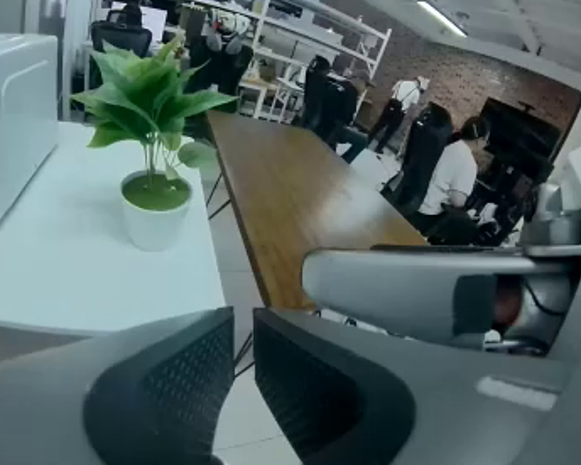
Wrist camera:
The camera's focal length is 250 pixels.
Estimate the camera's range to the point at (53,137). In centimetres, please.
38.4
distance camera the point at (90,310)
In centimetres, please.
26.3
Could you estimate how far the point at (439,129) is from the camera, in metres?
1.451
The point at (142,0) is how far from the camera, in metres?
1.896
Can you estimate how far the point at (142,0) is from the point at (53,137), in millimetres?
3125
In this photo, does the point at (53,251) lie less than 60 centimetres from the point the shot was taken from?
yes
